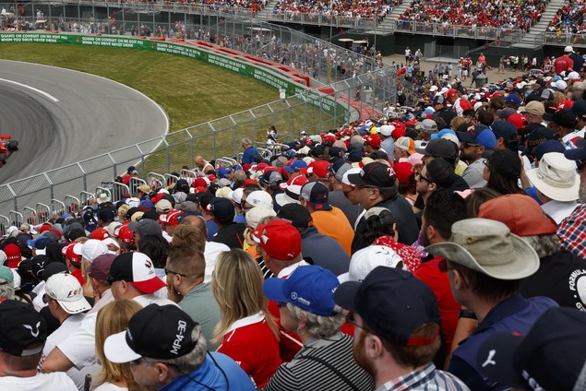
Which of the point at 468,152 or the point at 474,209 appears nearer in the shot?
the point at 474,209

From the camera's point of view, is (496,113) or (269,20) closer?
(496,113)

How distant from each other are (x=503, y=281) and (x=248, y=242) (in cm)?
362

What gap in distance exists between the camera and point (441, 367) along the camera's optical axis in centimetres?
480

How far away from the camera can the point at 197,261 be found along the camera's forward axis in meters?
5.86

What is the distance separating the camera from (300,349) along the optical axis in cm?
499

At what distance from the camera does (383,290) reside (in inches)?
143

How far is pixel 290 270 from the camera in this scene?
5.28 metres

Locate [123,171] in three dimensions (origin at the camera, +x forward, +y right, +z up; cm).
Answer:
(2201, -494, 68)

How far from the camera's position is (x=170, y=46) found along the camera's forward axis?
47.0 m

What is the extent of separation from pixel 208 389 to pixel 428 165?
13.8 ft

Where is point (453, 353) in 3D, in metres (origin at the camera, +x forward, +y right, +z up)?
(4.02, 0.83, -0.82)

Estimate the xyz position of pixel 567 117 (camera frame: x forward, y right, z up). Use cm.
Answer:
(1044, 369, 105)

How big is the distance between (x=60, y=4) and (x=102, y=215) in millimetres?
43132

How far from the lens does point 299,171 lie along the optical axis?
40.8ft

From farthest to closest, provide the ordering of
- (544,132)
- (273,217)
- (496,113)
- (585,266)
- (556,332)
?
(496,113) > (544,132) > (273,217) > (585,266) > (556,332)

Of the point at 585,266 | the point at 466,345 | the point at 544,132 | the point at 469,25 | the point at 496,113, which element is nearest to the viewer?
the point at 466,345

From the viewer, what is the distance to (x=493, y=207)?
4.88 meters

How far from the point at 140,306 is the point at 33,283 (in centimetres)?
566

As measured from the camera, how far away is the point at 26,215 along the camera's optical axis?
63.3 ft

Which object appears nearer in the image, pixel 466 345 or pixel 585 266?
pixel 466 345

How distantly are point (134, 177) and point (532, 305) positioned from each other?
1570 centimetres

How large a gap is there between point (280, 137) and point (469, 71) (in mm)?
16019
